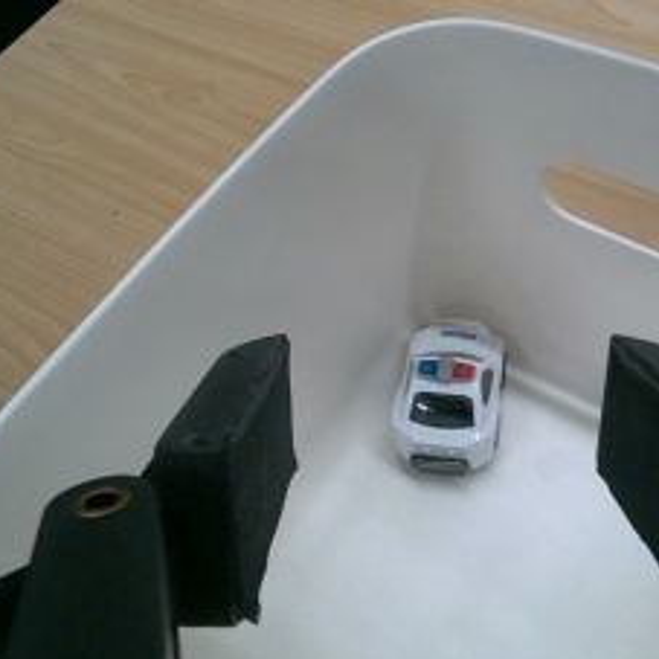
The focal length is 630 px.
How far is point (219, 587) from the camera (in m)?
0.073
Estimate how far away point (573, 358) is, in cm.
24.8
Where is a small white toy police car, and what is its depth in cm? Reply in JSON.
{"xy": [448, 399], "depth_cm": 23.0}
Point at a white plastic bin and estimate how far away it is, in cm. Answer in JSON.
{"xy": [460, 587], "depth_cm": 23.5}
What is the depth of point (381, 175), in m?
0.197
